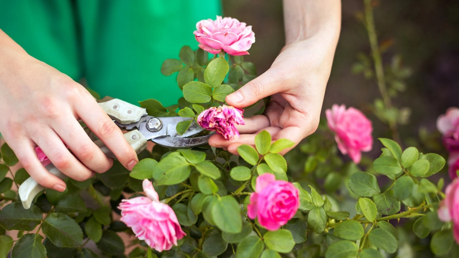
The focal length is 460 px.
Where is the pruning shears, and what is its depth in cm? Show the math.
Pixel: (134, 137)
Endpoints: (19, 186), (188, 117)
Size in the image = √((188 − 19)² + (186 − 117)²) = 183 px
True size ≈ 20.0 cm
Depth = focal length × true size / size in the image = 460 × 20.0 / 183 = 50.3 cm
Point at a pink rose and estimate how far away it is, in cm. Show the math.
Pixel: (152, 219)
Endpoints: (132, 198), (176, 245)
Size in the image = √((176 − 132)² + (245 − 198)²) = 64 px
True size ≈ 5.5 cm
Depth = focal length × true size / size in the image = 460 × 5.5 / 64 = 39.5 cm
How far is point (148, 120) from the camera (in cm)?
51.1
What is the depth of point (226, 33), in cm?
47.6
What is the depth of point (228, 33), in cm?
47.4
